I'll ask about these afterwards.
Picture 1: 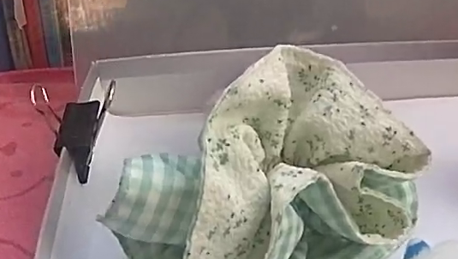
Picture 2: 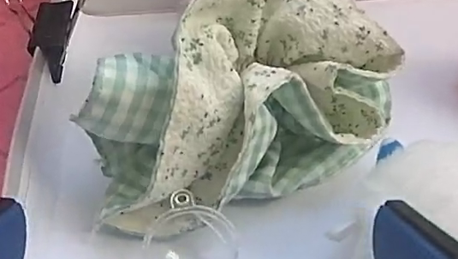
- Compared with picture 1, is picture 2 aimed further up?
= no
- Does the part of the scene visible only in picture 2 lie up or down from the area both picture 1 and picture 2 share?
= down
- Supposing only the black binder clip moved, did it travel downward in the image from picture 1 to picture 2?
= no
